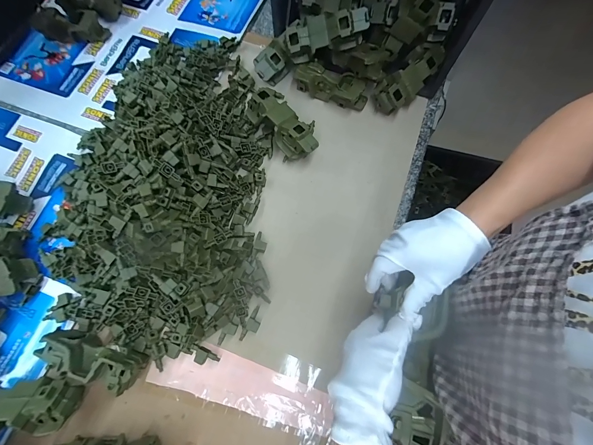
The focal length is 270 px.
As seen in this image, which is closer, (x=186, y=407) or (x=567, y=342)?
(x=567, y=342)

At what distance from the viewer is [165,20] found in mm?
730

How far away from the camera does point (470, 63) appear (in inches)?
49.90

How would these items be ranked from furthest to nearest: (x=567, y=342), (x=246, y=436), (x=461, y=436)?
(x=246, y=436) > (x=461, y=436) > (x=567, y=342)

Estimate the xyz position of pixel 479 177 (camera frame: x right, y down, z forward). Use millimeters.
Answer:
(814, -199, 1201)

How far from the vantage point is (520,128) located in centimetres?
127.0

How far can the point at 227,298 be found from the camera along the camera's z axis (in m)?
0.521

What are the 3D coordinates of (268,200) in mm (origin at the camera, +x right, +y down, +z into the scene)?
(-63, -49, 604)

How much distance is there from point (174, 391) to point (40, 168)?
57.2cm

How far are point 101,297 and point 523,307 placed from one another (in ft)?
2.020

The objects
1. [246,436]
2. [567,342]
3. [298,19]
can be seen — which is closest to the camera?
[567,342]

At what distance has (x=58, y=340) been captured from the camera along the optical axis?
1.497ft

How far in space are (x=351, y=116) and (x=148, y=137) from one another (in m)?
0.458

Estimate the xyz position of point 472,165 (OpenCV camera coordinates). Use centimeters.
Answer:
(72.9, -23.6, 112.0)

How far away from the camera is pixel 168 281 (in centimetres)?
47.6

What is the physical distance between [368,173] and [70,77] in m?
0.778

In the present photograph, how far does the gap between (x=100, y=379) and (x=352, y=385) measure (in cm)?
44.7

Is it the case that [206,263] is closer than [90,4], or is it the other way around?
[206,263]

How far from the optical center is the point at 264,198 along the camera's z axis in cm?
60.4

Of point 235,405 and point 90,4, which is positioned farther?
point 90,4

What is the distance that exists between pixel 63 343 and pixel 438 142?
1.617 meters

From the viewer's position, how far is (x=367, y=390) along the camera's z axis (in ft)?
0.792

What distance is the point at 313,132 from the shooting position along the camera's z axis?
2.137ft
